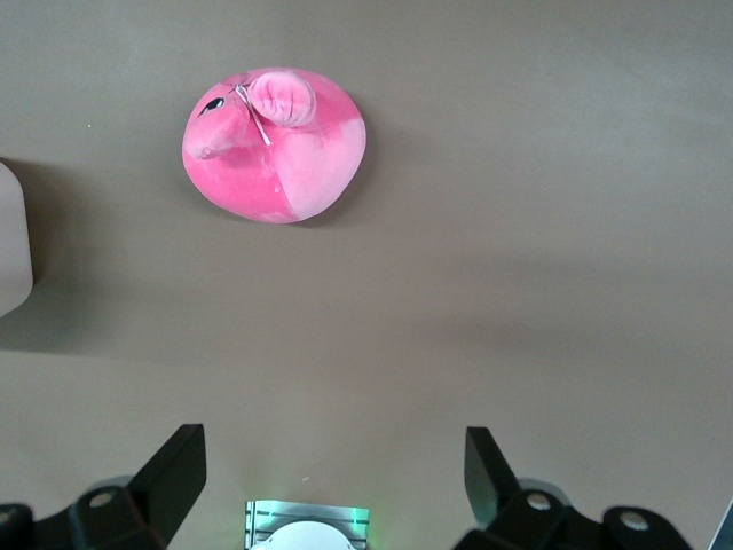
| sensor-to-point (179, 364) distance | 618 mm |
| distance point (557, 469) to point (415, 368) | 288 mm |
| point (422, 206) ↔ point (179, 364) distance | 398 mm |
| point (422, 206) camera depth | 556 mm |
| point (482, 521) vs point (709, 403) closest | Point (482, 521) |
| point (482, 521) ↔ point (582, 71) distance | 539 mm |
